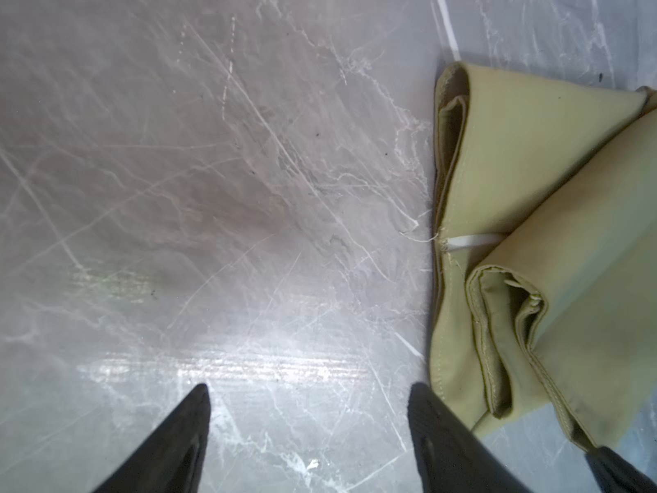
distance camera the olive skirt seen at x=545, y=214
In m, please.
0.197 m
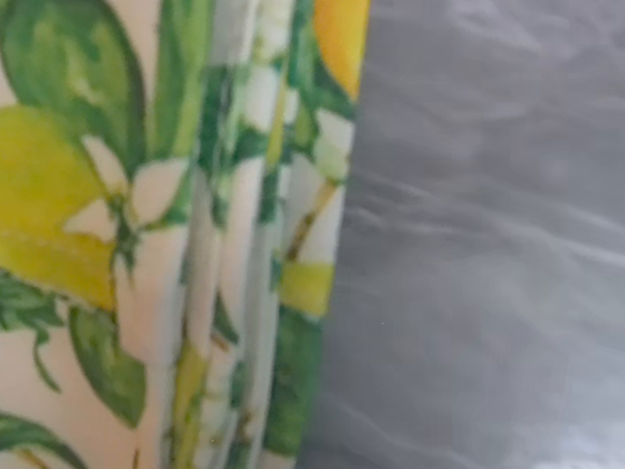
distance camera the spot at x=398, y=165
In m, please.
0.084 m
